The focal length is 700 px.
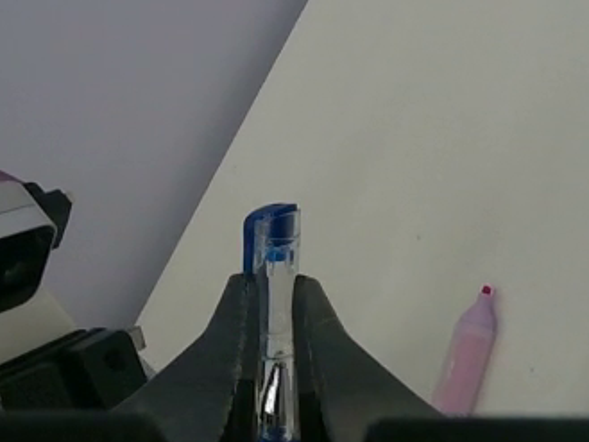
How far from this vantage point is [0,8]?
61.2 cm

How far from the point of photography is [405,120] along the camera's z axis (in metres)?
0.54

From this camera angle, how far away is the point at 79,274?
0.71m

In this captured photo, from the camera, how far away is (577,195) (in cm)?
40.4

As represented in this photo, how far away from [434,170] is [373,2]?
0.23 meters

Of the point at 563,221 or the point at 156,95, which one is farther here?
the point at 156,95

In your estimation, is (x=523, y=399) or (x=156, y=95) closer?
(x=523, y=399)

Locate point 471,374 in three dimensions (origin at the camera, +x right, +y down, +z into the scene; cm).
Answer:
(10.0, 8.6, 39.7)

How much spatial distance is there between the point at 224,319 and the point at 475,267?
1.115 feet

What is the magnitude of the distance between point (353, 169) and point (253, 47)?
0.842 ft

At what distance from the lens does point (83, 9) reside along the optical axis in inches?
25.59

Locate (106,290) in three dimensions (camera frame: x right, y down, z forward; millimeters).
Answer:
(-194, 72, 725)

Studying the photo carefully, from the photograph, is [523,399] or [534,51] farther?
[534,51]

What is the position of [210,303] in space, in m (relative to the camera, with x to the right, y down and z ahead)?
(-0.075, 0.073, 0.630)

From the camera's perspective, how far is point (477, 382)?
0.40m

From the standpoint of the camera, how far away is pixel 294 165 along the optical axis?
0.63 m

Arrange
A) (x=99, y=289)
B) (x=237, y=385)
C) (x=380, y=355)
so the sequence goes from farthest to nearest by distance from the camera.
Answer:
(x=99, y=289)
(x=380, y=355)
(x=237, y=385)

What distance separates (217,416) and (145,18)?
659 mm

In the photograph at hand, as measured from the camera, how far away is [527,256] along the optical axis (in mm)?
411

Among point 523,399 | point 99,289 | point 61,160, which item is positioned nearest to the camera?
point 523,399

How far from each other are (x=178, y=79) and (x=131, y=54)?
5.5 centimetres

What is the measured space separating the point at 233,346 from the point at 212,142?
66.0 centimetres

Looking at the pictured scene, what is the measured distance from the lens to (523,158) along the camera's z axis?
443 millimetres
